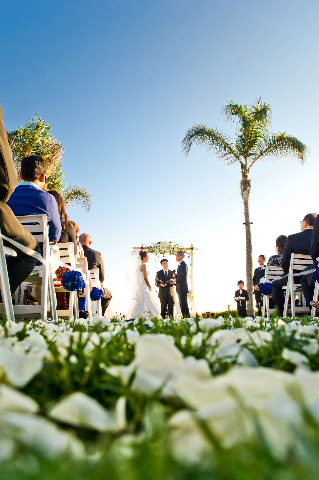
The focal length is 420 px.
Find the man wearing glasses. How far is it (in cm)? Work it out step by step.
Pixel: (35, 202)
Edges: (31, 155), (39, 302)
Span in pixels = √((39 − 31)² + (302 − 155)²) = 147 px
Actual span ≈ 122.8 cm
Depth = focal length × actual span ÷ span in pixels = 420 × 122.8 ÷ 147 = 350.9 cm
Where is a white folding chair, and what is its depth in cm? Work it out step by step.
Pixel: (38, 272)
Edges: (38, 215), (38, 318)
Span in pixels = 318 − 215 = 103 px
Actual span ≈ 81.6 cm
Depth = focal length × actual span ÷ span in pixels = 420 × 81.6 ÷ 103 = 332.7 cm
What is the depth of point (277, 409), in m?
1.476
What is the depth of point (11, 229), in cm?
276.1
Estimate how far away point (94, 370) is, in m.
1.637
